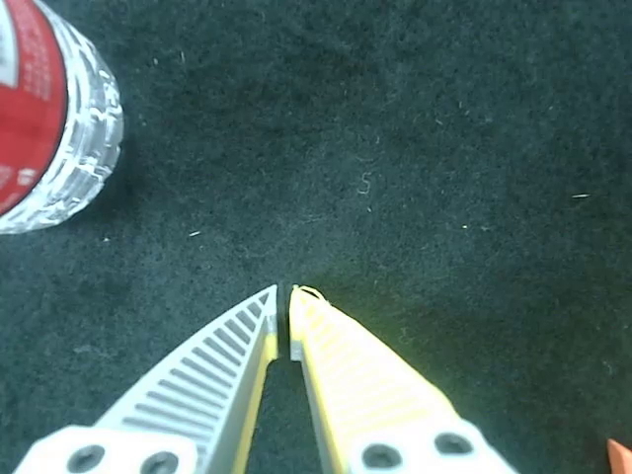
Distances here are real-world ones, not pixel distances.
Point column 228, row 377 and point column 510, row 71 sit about 11.4 cm from each other.
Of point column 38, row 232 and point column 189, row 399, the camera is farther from point column 38, row 232.
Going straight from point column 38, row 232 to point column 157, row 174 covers 3.9 cm.
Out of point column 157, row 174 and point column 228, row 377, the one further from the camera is point column 157, row 174.
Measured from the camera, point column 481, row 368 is 13.4 cm away.
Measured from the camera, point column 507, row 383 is 13.5 cm away.
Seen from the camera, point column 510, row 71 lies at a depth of 13.1 cm.
